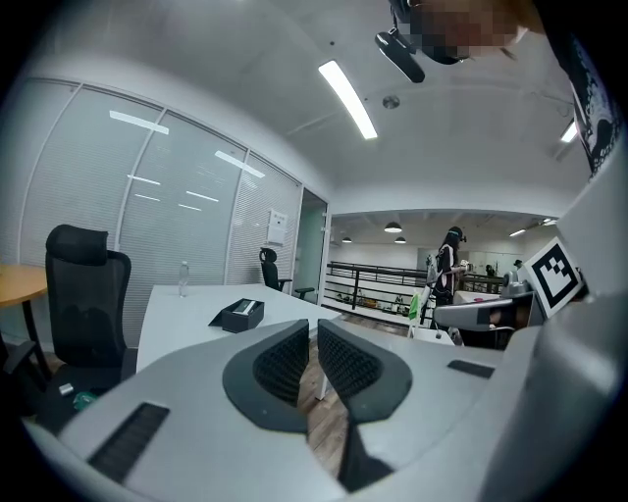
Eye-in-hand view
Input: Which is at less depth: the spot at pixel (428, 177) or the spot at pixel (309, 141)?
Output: That's the spot at pixel (428, 177).
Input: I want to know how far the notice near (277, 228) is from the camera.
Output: It's about 2.07m away.
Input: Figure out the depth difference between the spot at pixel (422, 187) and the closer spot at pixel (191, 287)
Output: I'd say 1.14m.
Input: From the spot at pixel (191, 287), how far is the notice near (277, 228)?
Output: Best guess: 1.33m.
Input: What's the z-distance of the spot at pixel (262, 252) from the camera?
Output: Roughly 1.60m from the viewpoint.
